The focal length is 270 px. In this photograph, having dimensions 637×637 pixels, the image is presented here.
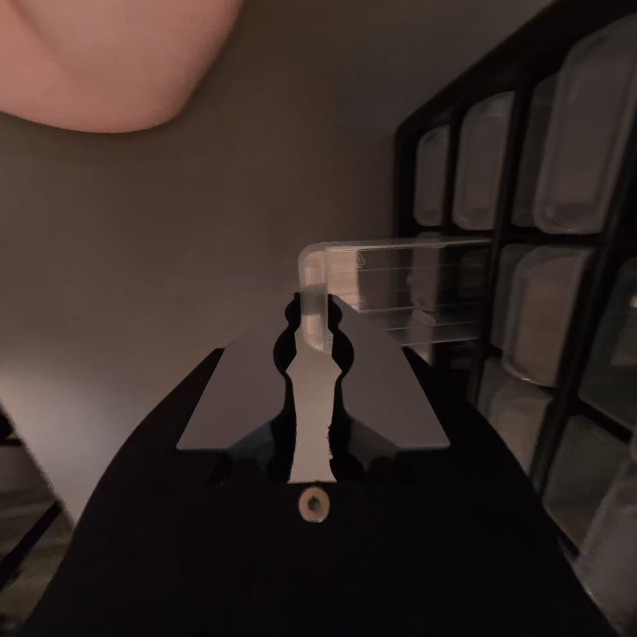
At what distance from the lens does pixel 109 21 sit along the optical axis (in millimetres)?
104

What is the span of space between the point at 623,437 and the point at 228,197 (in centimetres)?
24.4

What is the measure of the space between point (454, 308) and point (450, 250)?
0.120 feet

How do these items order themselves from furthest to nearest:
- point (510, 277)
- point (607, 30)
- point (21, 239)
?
1. point (21, 239)
2. point (510, 277)
3. point (607, 30)

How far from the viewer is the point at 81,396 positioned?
248mm

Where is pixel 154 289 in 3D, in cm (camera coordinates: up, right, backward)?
(2.4, -13.7, -22.2)

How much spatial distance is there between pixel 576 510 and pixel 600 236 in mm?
103

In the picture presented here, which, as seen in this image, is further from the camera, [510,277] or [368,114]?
[368,114]

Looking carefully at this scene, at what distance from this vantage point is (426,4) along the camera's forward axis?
18.0cm

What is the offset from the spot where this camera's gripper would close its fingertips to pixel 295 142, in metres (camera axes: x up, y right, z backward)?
(0.117, -0.015, -0.045)

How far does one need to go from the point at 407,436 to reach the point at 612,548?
8.7 cm

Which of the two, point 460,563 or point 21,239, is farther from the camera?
point 21,239

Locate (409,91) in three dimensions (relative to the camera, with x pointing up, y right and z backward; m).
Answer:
(0.166, 0.067, -0.196)

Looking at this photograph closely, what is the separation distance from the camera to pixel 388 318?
0.169m

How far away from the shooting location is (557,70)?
0.095m

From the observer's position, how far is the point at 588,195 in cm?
8.6

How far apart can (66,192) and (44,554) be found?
1926 millimetres

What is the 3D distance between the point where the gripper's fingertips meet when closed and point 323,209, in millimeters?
99

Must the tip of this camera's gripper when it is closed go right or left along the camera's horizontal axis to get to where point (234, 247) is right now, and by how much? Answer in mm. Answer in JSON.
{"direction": "left", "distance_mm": 67}

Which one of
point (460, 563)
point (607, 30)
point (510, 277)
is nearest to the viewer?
point (460, 563)

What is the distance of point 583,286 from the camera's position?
9.3cm

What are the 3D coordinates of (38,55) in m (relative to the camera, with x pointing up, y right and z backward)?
(0.116, -0.124, -0.118)

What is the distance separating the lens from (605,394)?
9.0 cm

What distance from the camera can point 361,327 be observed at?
105mm

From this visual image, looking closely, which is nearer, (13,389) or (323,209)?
(323,209)

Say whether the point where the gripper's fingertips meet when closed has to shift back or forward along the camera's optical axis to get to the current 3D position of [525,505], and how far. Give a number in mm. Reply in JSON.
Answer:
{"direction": "back", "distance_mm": 100}
